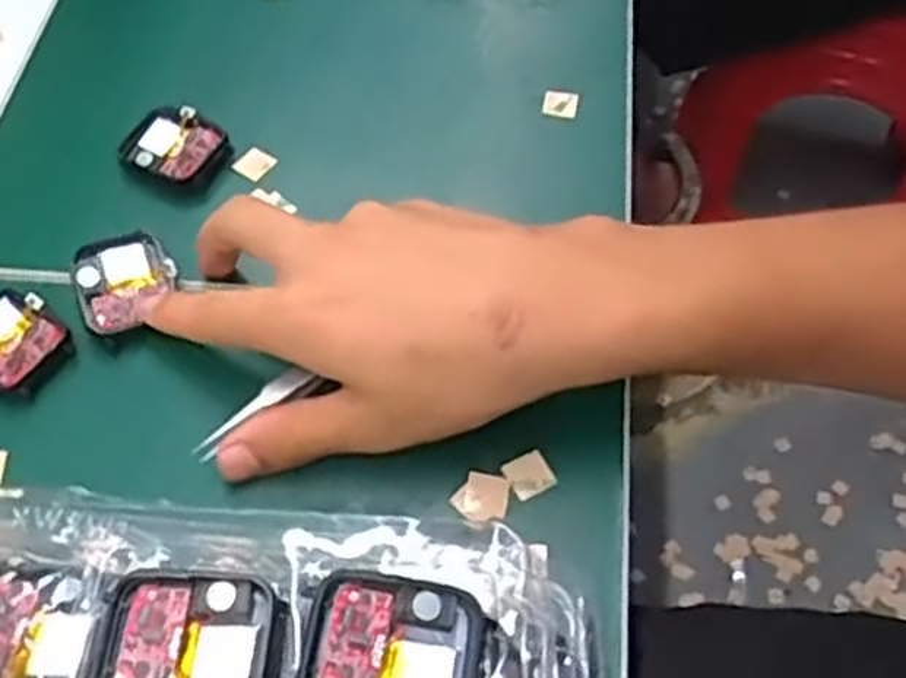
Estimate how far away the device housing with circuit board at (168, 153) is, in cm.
43.8
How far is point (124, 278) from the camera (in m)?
0.386
